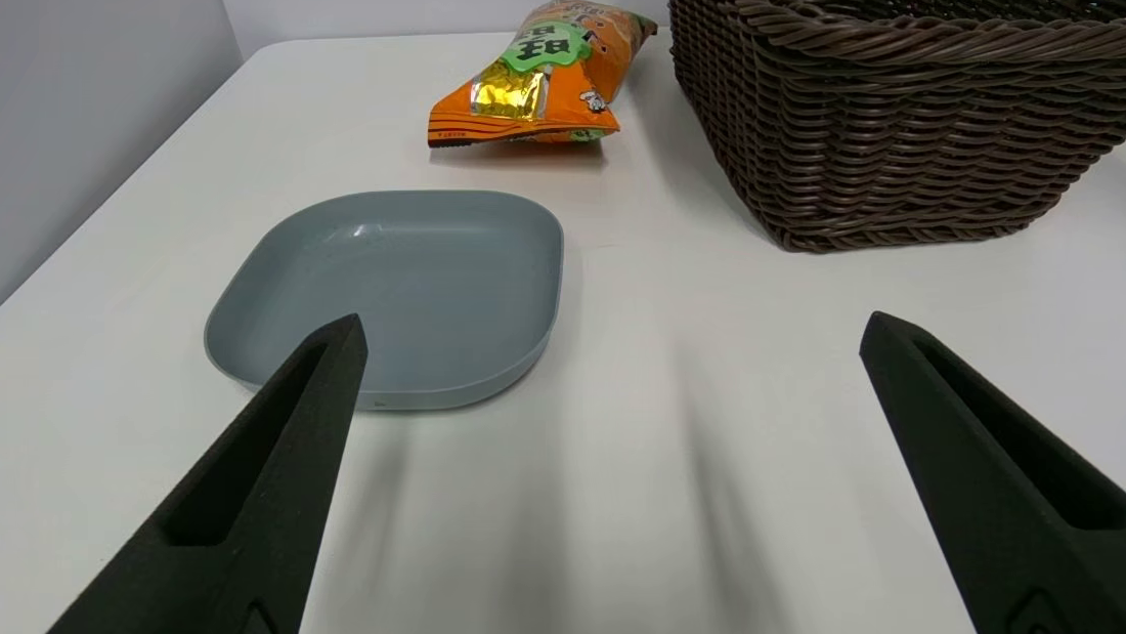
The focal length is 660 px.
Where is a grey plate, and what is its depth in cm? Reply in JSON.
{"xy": [437, 261], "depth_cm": 31.6}
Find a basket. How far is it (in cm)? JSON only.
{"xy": [911, 108], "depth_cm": 26.2}
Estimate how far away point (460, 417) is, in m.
0.24
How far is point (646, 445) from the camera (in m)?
0.23
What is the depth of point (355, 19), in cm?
57.1
